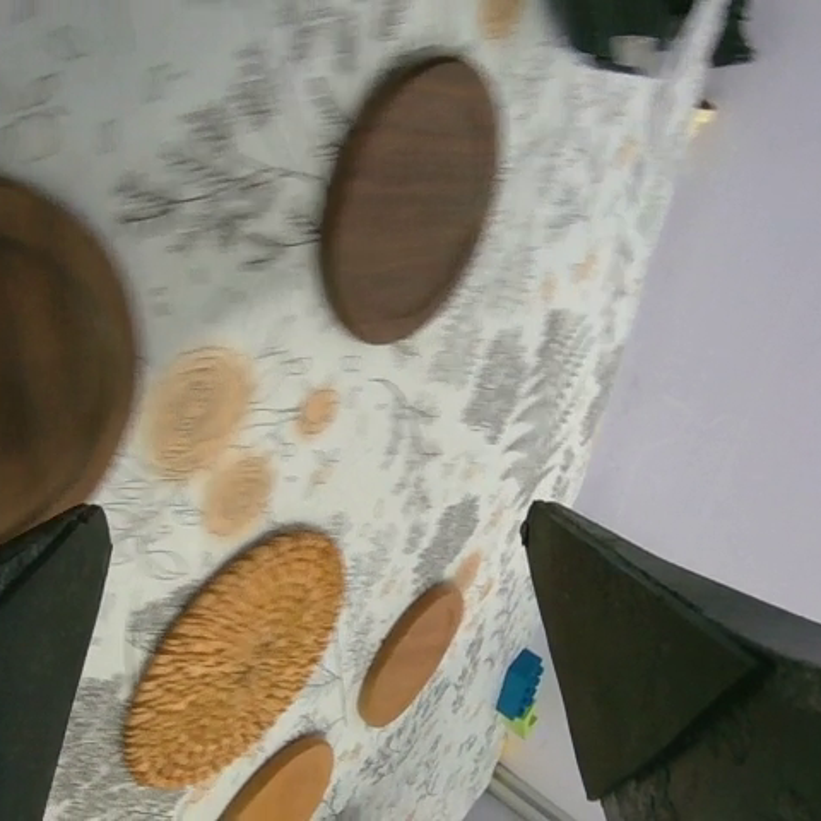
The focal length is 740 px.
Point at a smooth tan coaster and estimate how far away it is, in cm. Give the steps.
Location: (414, 645)
Edges: (370, 724), (451, 583)
Size in pixels = sqrt((451 - 370)^2 + (724 - 583)^2) = 163 px
True size ≈ 8.9 cm
Distance from the camera = focal length * true size / size in pixels = 740 * 8.9 / 163 = 40.4 cm
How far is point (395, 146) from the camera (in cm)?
20.7
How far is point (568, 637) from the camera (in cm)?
12.4
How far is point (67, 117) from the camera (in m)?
0.138
